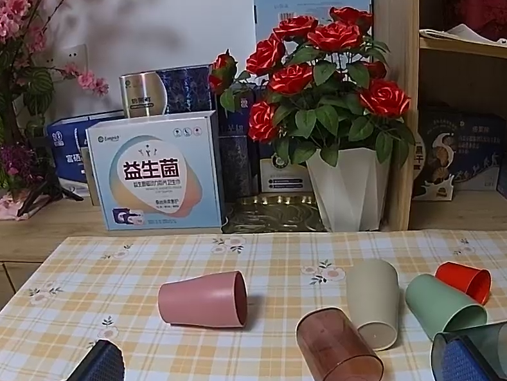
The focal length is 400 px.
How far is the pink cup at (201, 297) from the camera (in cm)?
51.5
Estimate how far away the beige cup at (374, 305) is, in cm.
49.6
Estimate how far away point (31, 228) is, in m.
0.884
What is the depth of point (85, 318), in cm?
51.8
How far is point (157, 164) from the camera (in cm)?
77.4
